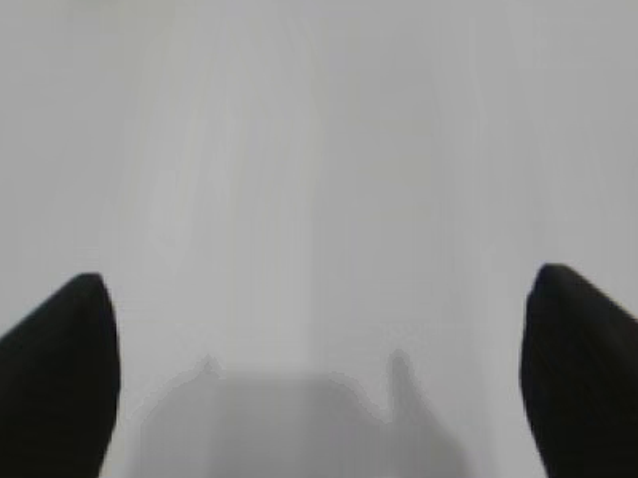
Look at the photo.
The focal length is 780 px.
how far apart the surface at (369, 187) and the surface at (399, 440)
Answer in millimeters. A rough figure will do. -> My estimate is 96 millimeters.
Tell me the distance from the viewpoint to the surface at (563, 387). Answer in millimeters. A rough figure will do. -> The camera is 105 millimeters from the surface at (563, 387).
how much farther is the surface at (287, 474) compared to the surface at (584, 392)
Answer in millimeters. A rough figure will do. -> Estimated 148 millimeters.
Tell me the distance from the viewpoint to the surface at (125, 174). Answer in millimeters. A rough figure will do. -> 308 millimeters.
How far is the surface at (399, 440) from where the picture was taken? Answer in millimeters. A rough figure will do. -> Estimated at 250 millimeters.
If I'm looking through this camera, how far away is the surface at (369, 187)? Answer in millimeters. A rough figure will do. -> Around 300 millimeters.
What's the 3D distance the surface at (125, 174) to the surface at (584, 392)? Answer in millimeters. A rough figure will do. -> It's about 240 millimeters.
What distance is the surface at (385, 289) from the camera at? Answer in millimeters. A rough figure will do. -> The camera is 277 millimeters from the surface at (385, 289).
